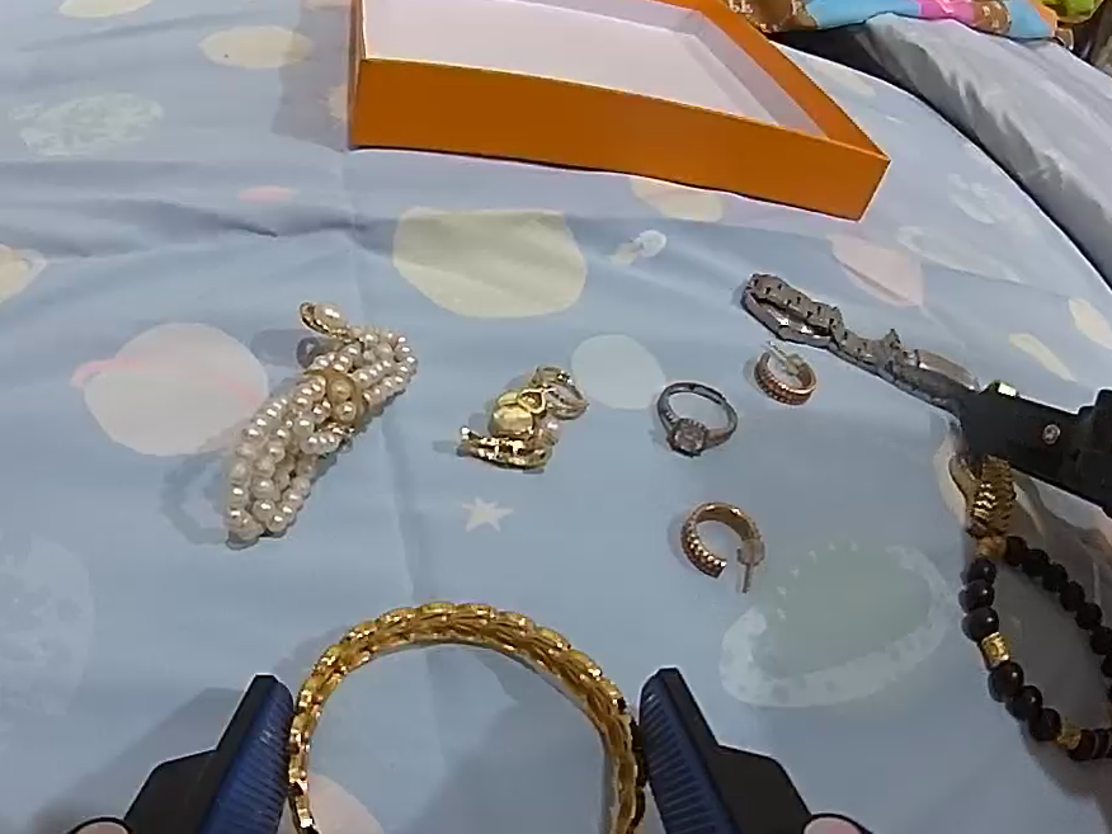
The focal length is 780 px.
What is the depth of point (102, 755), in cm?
11.7
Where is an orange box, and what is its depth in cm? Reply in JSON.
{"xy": [585, 116], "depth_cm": 24.4}
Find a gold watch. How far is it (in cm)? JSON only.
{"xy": [990, 496], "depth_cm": 18.6}
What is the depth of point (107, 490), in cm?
14.9
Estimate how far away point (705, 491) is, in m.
0.175
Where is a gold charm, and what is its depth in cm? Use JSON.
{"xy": [516, 422], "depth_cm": 17.4}
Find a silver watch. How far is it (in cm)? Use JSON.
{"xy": [842, 334], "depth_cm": 22.0}
